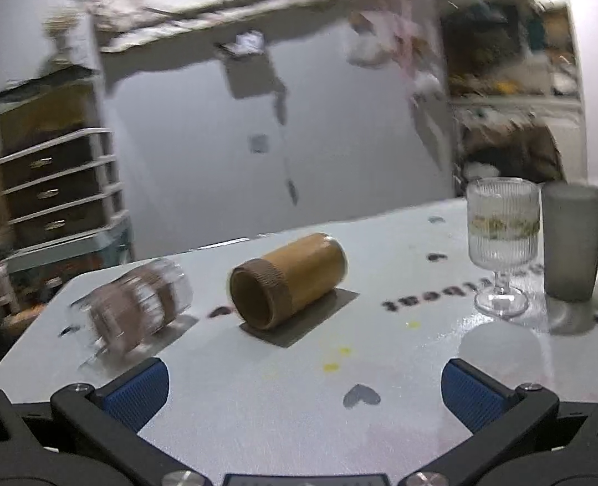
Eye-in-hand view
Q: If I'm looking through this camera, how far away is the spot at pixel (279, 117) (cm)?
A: 126.7 cm
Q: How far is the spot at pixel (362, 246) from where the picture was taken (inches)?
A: 24.4 in
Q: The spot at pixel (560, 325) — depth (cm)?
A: 32.8 cm
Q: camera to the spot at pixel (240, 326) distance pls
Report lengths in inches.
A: 17.3 in
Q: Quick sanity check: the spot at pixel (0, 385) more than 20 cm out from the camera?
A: Yes
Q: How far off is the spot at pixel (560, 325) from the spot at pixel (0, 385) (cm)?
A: 59.9 cm
